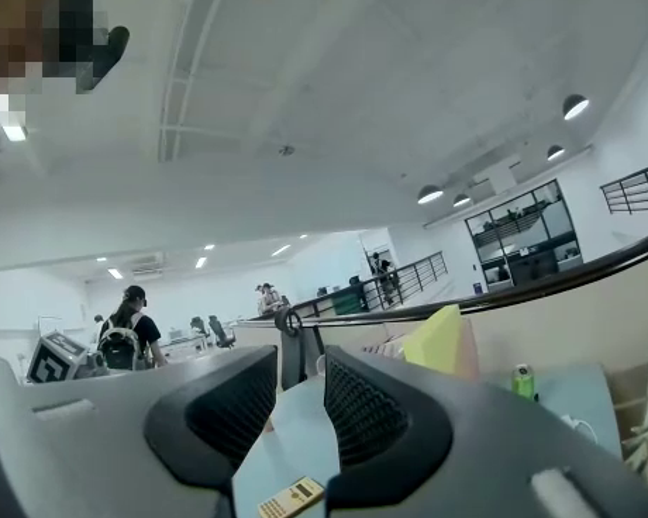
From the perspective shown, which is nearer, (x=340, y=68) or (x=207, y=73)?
(x=207, y=73)

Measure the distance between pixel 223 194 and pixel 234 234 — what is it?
0.62 metres

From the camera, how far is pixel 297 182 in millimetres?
3652

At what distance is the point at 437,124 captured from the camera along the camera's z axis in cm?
362.4

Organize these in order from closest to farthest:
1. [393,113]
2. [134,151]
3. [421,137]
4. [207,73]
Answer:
[207,73] → [134,151] → [393,113] → [421,137]

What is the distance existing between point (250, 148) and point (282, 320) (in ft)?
9.38

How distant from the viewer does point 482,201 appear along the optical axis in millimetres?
5684

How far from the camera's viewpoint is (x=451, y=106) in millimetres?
3176

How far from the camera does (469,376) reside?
49.0 cm

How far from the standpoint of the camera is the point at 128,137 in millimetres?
1745

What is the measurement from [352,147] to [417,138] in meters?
1.47

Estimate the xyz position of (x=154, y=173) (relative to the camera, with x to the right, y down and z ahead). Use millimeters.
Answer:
(-2293, -1149, 2225)

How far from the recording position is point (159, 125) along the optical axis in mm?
1709

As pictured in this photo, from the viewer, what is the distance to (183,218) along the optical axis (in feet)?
8.02

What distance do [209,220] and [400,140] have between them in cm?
390.4

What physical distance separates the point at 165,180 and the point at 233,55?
5.999 feet

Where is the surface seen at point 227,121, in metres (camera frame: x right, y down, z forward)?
(-1.262, -1.846, 2.338)

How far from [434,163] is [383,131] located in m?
2.37

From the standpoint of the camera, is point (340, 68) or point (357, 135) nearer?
point (340, 68)

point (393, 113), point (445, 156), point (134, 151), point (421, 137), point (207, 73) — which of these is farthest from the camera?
point (445, 156)

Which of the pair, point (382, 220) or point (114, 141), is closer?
point (114, 141)

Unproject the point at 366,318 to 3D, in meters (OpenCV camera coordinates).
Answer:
(0.223, 0.308, 1.085)

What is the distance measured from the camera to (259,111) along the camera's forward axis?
240.2 cm
